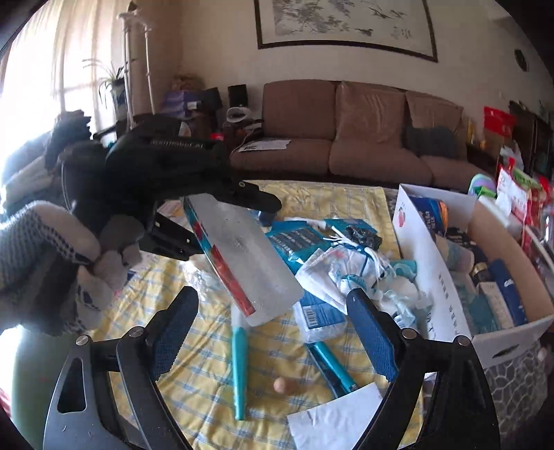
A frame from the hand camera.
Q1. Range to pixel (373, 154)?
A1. Estimated at 108.9 cm.

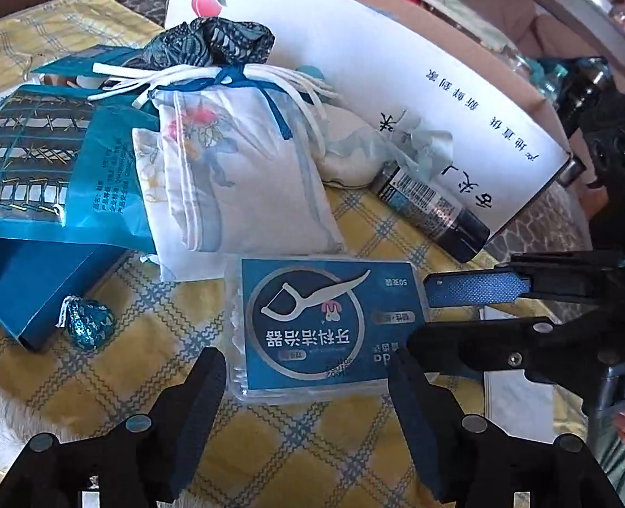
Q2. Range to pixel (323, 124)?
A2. Estimated at 19.8 cm.

